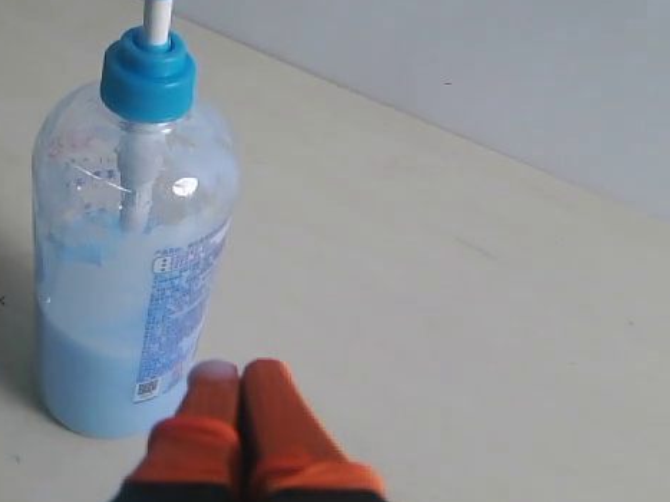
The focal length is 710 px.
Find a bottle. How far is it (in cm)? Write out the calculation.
Location: (135, 233)
Edge pixels: (32, 170), (237, 170)
Span in the image = 237 − 32 = 205 px
Actual span ≈ 8.2 cm
Depth = focal length × actual span / span in the image = 710 × 8.2 / 205 = 28.4 cm
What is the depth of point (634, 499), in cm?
40.5
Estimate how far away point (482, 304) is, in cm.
49.3
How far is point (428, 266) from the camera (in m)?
0.511
